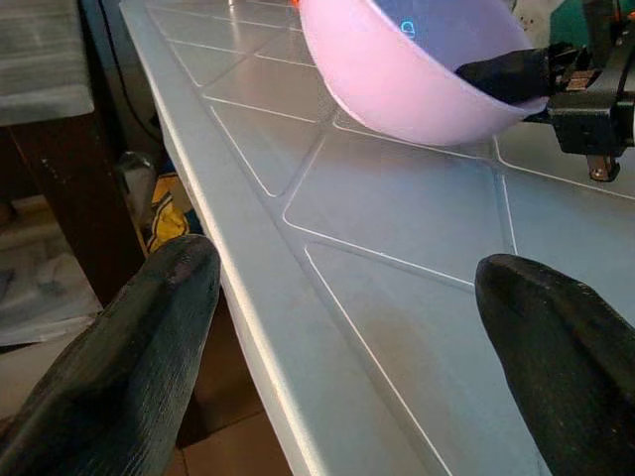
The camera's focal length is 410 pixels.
| depth reading for the spot at (370, 132) | 270 mm. |
| the spot at (510, 276) distance from viewpoint | 86 mm. |
| the spot at (555, 455) distance to camera | 69 mm. |
| the spot at (585, 288) distance to camera | 74 mm. |
| the spot at (83, 300) depth estimate | 722 mm. |
